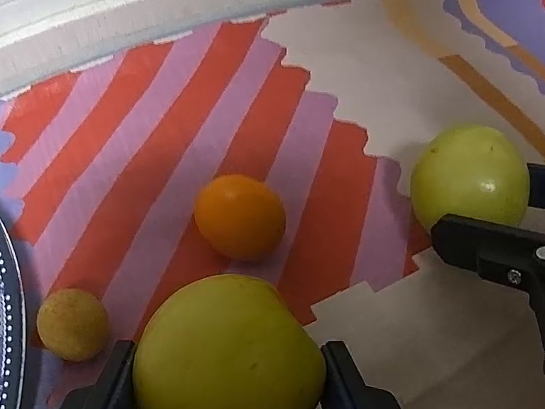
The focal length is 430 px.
(1) If I tell someone to run a cable straight from the camera to one object, which needs less cable, the orange at x=240, y=215 or the large yellow-green fruit at x=228, y=374? Return JSON.
Solution: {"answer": "the large yellow-green fruit"}
(2) Ranked by vertical place in the image, with rank 1 nearest the top edge, which of the large yellow-green fruit at x=228, y=374 or the orange at x=240, y=215 has the lower-numbered rank? Return JSON.
Solution: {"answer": "the orange"}
(3) If the orange at x=240, y=215 and the large yellow-green fruit at x=228, y=374 were slid sideways until both sat on one line of sight from the camera, which would block the view of the other, the orange at x=240, y=215 or the large yellow-green fruit at x=228, y=374? Return JSON.
Solution: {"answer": "the large yellow-green fruit"}
